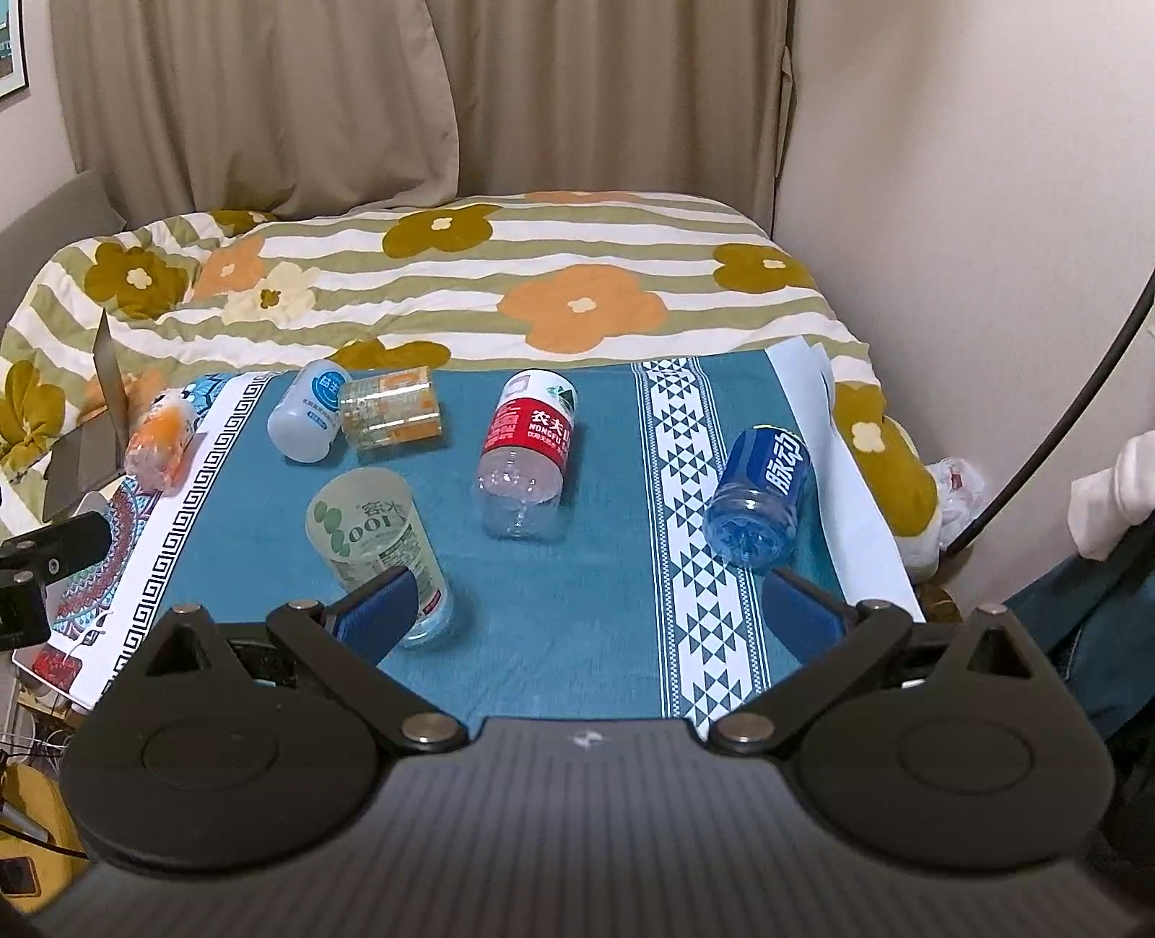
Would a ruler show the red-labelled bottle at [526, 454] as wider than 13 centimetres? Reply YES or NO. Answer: NO.
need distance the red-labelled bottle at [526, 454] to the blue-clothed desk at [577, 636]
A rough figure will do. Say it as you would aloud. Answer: Twelve centimetres.
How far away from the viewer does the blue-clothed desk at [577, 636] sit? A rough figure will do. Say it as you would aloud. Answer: Thirty-three centimetres.
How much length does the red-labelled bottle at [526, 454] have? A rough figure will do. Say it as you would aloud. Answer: Thirteen centimetres.
